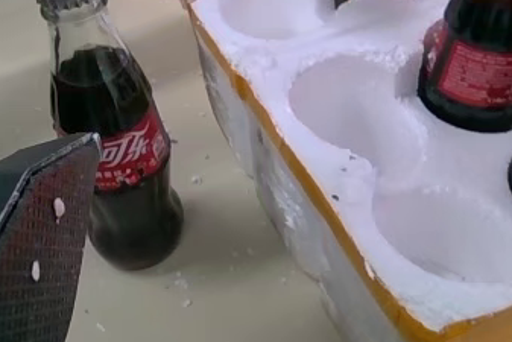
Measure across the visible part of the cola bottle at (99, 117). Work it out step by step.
Real size ≈ 4.7 cm
Edge pixels: (57, 131), (153, 100)
Apparent size = √((153 − 57)² + (131 − 100)²) = 101 px
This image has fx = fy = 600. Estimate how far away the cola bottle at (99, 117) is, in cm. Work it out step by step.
Depth = focal length × real size ÷ apparent size = 600 × 4.7 ÷ 101 = 27.9 cm
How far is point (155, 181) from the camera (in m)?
0.302
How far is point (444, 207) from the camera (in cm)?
27.9
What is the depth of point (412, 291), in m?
0.213
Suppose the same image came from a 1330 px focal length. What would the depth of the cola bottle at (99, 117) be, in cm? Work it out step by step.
Depth = focal length × real size ÷ apparent size = 1330 × 4.7 ÷ 101 = 61.9 cm
